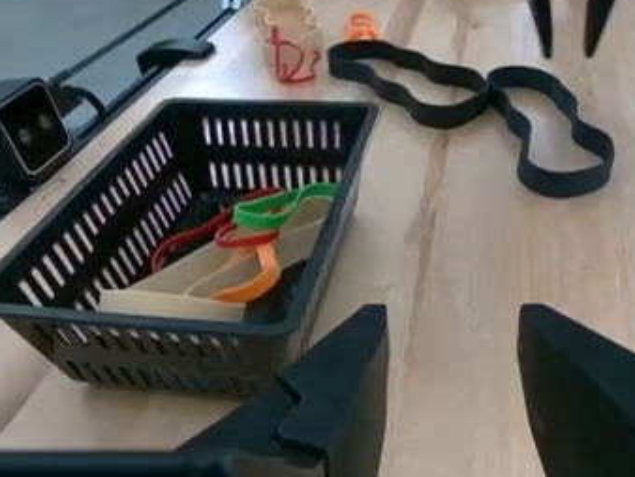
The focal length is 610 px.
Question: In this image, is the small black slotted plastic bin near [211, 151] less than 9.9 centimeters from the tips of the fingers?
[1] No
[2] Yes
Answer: 1

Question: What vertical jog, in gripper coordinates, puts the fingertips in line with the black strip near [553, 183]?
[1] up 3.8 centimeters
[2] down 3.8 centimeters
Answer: 2

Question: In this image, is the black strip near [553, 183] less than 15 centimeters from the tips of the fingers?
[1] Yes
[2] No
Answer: 2

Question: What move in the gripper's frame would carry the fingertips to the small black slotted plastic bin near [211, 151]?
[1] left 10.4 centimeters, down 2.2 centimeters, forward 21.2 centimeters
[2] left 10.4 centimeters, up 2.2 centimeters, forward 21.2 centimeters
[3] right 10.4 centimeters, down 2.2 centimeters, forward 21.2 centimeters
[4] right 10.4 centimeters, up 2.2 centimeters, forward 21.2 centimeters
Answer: 1

